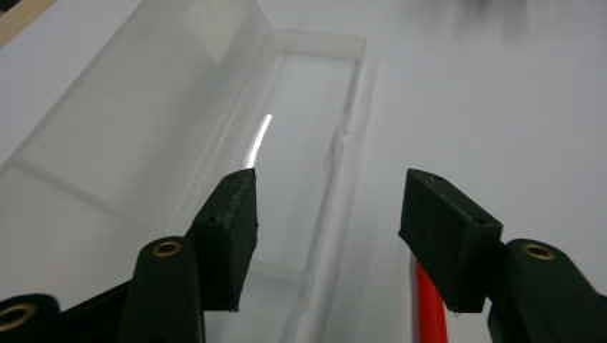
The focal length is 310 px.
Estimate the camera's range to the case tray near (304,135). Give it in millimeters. About 206 millimeters.
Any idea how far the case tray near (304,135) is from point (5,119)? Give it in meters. About 0.230 meters.
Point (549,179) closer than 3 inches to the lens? No.
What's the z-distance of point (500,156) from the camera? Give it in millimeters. About 188 millimeters.
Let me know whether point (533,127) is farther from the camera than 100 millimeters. Yes.
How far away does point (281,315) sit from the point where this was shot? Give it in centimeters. About 15.1 centimeters.
